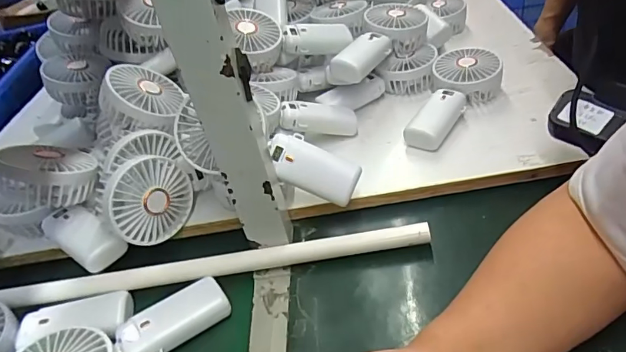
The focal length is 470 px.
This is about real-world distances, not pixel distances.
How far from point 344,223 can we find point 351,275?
71 millimetres

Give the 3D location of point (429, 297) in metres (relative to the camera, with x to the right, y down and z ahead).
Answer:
(0.103, 0.107, 0.405)

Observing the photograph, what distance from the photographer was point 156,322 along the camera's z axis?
42.5cm

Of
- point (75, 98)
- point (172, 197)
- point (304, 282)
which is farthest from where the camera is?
point (75, 98)

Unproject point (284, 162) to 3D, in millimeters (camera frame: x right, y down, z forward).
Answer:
(-26, -13, 457)

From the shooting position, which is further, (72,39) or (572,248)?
(72,39)

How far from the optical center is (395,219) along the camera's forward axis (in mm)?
498

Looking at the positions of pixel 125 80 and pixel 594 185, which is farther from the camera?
pixel 125 80

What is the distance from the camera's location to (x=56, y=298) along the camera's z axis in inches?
18.87

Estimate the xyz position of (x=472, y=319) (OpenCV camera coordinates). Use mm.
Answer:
(109, 98, 312)

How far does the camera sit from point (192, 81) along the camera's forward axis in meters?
0.35

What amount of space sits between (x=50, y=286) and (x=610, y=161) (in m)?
0.51

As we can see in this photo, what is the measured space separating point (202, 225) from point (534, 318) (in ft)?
1.11

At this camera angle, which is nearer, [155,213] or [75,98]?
[155,213]

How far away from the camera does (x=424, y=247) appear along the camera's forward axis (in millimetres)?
445

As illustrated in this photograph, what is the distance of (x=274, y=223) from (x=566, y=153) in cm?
31.2

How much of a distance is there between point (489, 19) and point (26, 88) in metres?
0.81

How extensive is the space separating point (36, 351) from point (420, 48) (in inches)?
21.40

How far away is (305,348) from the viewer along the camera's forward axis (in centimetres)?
39.1

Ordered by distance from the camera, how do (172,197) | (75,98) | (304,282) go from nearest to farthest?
(304,282) < (172,197) < (75,98)

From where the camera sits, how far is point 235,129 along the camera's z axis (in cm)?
38.4

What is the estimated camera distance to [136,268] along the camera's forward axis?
47.8cm

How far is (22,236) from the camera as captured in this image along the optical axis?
1.783ft
